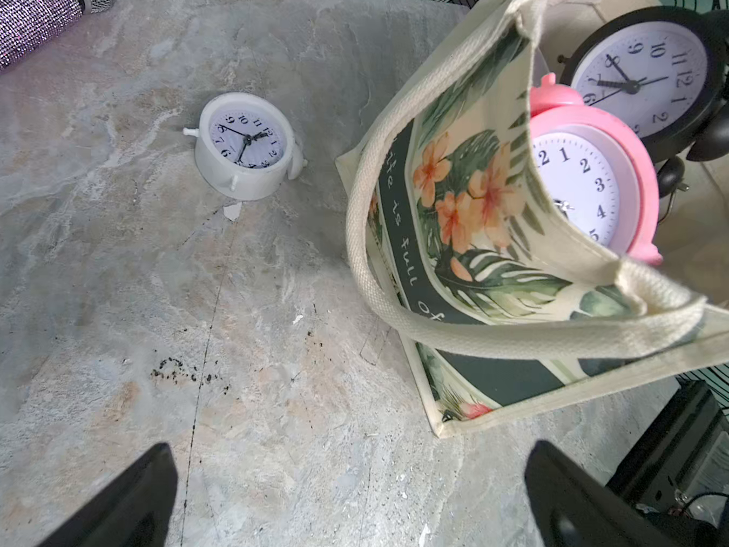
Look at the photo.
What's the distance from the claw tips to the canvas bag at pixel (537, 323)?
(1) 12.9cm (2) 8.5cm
1
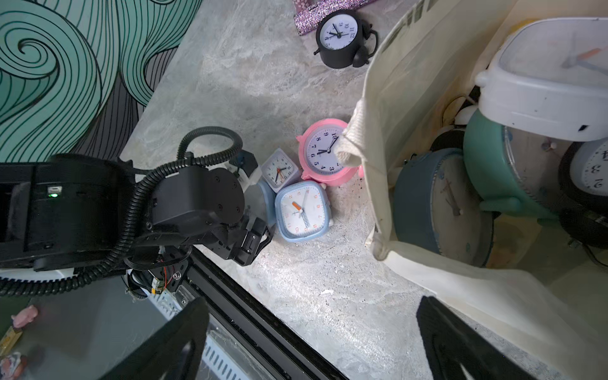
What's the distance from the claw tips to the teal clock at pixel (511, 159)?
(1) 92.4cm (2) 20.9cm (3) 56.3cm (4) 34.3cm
2
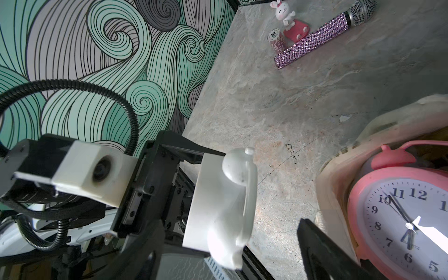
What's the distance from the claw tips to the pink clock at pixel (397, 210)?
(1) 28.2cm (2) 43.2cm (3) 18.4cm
3
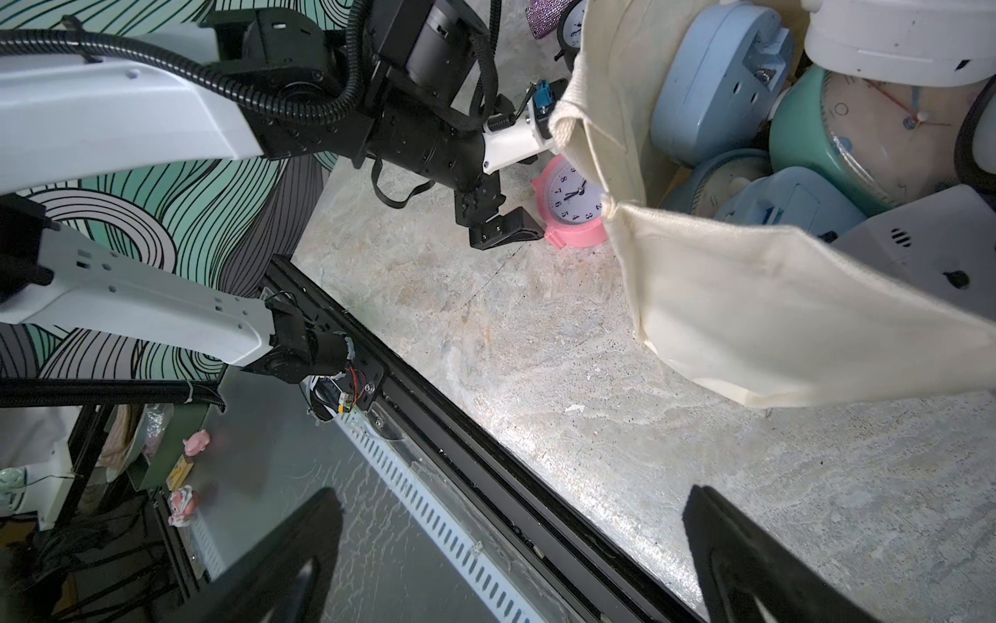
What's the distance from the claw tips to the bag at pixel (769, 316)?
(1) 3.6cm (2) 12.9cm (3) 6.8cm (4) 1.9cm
2
